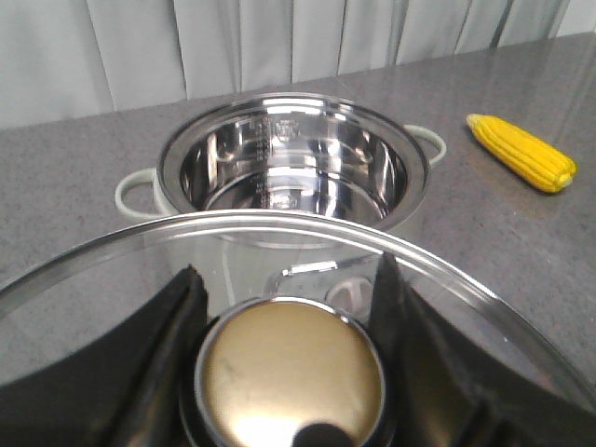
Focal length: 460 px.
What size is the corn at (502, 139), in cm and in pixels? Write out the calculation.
Physical size ≈ 17.6 cm
Edges: (467, 116), (569, 184)
Size in the image = √((569 - 467)² + (184 - 116)²) = 123 px
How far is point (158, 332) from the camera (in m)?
0.09
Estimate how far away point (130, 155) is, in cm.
63.4
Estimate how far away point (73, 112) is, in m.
0.70
